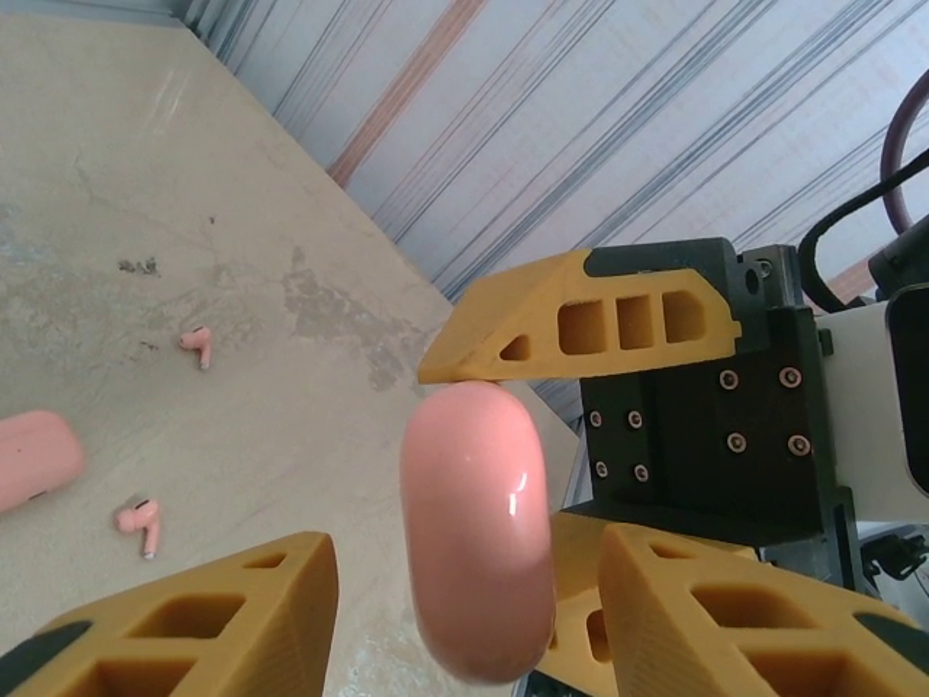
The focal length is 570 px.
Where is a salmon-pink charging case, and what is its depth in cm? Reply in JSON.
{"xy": [39, 449], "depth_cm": 29.5}
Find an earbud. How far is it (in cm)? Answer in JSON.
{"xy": [142, 516], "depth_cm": 31.9}
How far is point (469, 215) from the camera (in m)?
0.737
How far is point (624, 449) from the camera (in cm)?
17.0
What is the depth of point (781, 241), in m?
0.636
